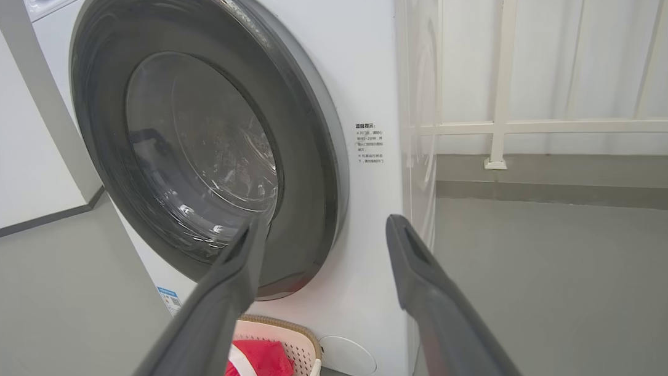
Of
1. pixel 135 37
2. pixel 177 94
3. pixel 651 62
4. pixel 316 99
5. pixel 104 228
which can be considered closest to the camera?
pixel 316 99

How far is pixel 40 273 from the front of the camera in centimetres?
97.6

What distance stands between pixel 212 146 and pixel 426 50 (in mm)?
362

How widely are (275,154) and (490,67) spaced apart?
91.5cm

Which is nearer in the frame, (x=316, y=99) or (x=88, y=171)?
(x=316, y=99)

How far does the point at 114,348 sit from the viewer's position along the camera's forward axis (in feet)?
2.228

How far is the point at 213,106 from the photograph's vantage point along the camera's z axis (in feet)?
1.344

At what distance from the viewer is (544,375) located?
0.522 metres

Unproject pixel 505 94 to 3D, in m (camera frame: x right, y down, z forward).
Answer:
(0.546, -0.298, 0.965)

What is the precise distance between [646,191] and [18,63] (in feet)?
6.941

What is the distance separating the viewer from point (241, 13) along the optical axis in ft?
0.945

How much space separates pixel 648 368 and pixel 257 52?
77.2cm

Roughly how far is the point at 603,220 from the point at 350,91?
974mm

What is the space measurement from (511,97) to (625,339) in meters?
0.742

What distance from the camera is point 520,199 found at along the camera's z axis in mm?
1016

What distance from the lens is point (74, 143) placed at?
122.3 centimetres

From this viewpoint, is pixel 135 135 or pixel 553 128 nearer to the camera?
pixel 135 135

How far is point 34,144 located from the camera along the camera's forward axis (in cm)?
108.3

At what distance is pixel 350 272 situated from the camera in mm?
428

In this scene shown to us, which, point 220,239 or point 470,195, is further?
point 470,195

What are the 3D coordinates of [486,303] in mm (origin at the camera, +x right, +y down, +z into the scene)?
(331, 250, 676)

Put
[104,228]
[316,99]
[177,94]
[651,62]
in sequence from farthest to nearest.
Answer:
[104,228] → [651,62] → [177,94] → [316,99]

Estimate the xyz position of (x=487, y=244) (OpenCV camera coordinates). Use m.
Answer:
(0.421, 0.155, 0.850)
